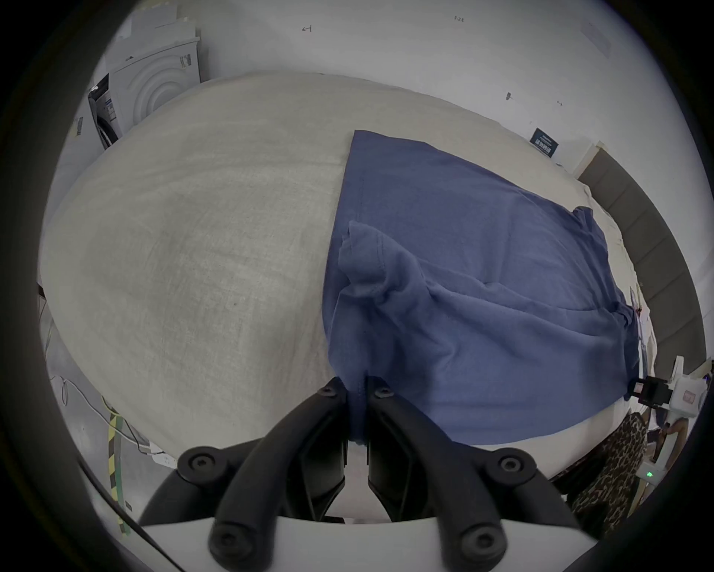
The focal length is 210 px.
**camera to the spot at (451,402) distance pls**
4.7in

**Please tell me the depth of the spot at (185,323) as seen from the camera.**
4.2in

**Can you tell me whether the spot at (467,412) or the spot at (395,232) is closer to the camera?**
The spot at (467,412)

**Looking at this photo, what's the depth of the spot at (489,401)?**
4.8in

